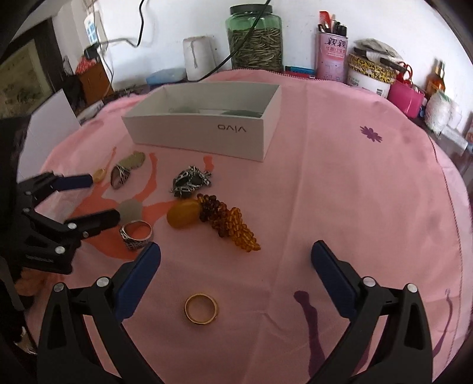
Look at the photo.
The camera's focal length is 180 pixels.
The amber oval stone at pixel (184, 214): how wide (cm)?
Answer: 1.9 centimeters
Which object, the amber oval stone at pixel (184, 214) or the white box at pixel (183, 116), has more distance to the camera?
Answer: Farther: the white box
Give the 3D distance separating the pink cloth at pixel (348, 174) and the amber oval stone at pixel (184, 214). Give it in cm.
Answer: About 14.8 centimeters.
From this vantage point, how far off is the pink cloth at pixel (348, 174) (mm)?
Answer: About 146 millimeters from the camera.
